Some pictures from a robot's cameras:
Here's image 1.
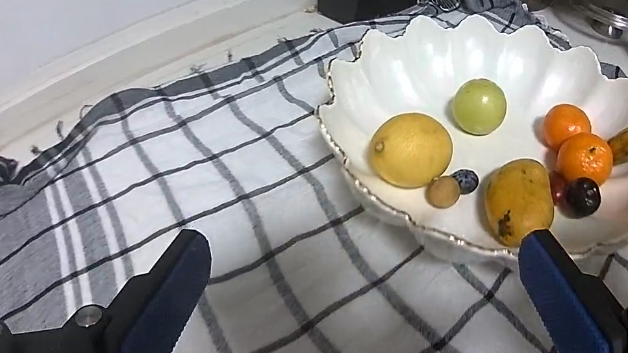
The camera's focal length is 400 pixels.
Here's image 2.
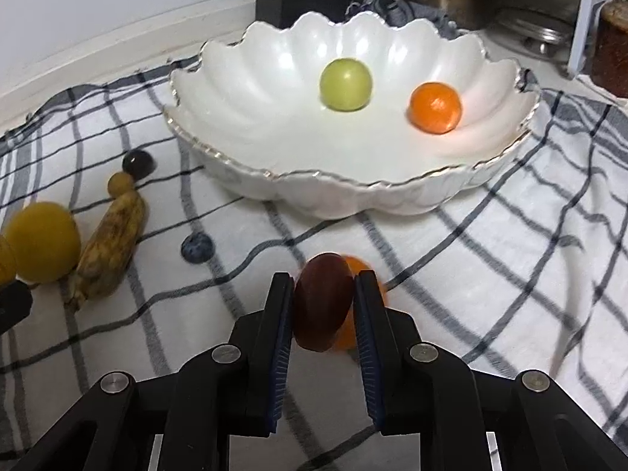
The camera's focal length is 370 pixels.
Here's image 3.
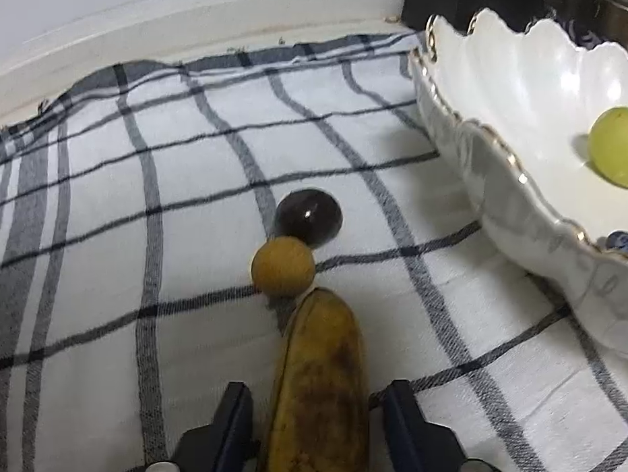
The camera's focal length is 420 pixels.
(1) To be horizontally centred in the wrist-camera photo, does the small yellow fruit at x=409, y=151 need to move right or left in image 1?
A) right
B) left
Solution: B
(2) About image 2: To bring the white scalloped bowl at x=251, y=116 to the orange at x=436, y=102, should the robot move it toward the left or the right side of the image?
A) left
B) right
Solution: B
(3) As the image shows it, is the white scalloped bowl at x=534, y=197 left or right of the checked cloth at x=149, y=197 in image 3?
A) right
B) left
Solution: A
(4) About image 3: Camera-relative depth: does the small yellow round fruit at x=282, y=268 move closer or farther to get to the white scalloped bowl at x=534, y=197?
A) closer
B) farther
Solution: A
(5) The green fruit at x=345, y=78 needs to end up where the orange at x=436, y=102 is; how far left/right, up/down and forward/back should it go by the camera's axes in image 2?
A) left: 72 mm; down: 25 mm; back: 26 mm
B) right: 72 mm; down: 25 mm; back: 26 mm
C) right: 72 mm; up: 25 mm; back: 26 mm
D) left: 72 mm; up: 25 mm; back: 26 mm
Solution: B
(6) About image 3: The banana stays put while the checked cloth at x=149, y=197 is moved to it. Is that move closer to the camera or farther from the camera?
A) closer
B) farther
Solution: A
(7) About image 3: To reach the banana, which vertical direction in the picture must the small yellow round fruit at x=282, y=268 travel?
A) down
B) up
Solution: A
